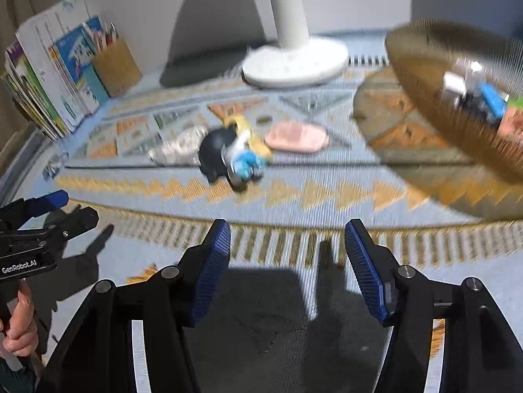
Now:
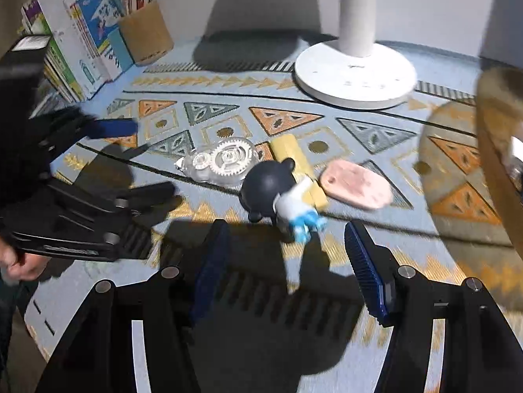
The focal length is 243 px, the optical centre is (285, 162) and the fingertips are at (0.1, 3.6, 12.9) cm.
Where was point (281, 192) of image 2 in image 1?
[226, 145]
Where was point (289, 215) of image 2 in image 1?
[235, 161]
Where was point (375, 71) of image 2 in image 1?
[309, 54]
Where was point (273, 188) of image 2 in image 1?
[220, 145]
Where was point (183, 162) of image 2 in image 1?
[153, 152]
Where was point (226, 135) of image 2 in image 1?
[188, 127]
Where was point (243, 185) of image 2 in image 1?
[199, 151]
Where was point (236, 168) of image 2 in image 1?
[195, 145]
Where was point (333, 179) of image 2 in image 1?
[274, 135]
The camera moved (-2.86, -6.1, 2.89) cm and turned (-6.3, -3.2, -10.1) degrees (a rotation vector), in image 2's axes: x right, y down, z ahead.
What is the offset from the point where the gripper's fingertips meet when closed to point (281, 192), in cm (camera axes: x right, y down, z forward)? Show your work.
Match in image 1: (226, 145)
Lens distortion: small
Corrected for the turn = (226, 145) rotated by (6.3, 3.2, 10.1) degrees = (246, 109)
Shift in y = 109 - 192 = -83 px
Pixels from centre = 109 - 162 = -53 px
Depth = (focal length * move down - pixels from centre * move ahead) / shift = (243 * (-6.1) - (-53) * 2.89) / (-83) = (-1482.3 - (-153.17)) / (-83) = -1329.13 / (-83) = 16.0 cm
Right of the camera = (x - centre x) * depth / focal length = (281 - 285) * 16.0 / 243 = -0.3 cm
Down from the camera = (y - centre y) * depth / focal length = (192 - 162) * 16.0 / 243 = 2.0 cm
From the fingertips = (right, down, depth) - fingertips = (-0.3, 2.0, 16.0) - (0.1, 3.6, 12.9) = (-0.4, -1.6, 3.1) cm
Would the fingertips close on that exact spot? no
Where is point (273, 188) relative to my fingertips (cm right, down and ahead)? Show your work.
Match in image 1: (220, 145)
Lens distortion: small
Corrected for the turn = (220, 145) rotated by (6.3, 3.2, 10.1) degrees = (240, 108)
Shift in y = 108 - 188 = -80 px
Pixels from centre = 108 - 162 = -54 px
Depth = (focal length * move down - pixels from centre * move ahead) / shift = (243 * (-6.1) - (-54) * 2.89) / (-80) = (-1482.3 - (-156.06)) / (-80) = -1326.24 / (-80) = 16.6 cm
Right of the camera = (x - centre x) * depth / focal length = (273 - 285) * 16.6 / 243 = -0.8 cm
Down from the camera = (y - centre y) * depth / focal length = (188 - 162) * 16.6 / 243 = 1.8 cm
From the fingertips = (right, down, depth) - fingertips = (-0.8, 1.8, 16.6) - (0.1, 3.6, 12.9) = (-0.9, -1.8, 3.7) cm
Would the fingertips close on that exact spot? no
